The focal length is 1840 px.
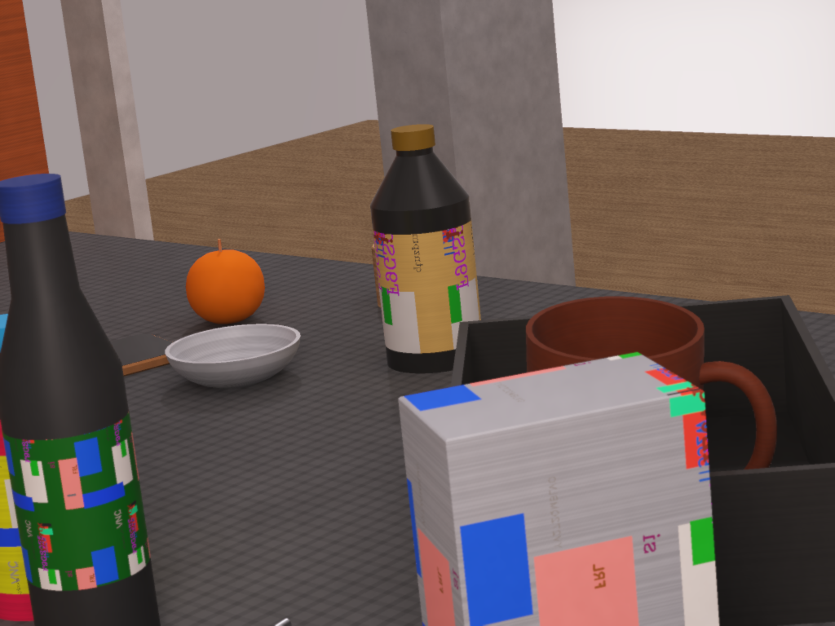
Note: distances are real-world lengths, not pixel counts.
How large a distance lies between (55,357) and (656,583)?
1.004ft

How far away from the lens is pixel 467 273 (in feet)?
4.216

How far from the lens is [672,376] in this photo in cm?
70.3

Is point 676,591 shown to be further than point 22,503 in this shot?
No

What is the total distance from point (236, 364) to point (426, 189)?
17.9 centimetres

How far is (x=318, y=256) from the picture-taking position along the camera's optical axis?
510.1 cm

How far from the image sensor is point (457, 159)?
3626 mm

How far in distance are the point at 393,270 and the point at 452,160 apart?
236.5 centimetres

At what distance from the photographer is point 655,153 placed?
19.953 ft

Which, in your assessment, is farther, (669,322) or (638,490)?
(669,322)

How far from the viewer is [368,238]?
5261 millimetres

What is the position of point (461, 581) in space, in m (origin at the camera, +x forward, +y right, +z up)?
(0.672, 0.016, -0.098)

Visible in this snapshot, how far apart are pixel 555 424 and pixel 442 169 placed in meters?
0.624

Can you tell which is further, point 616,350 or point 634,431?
point 616,350

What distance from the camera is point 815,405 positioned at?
987 mm

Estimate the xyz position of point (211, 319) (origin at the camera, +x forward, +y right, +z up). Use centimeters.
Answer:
(146.3, -16.4, -0.5)

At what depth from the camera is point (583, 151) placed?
6.259 meters

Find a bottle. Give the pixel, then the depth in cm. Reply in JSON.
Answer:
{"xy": [423, 255], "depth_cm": 126.7}
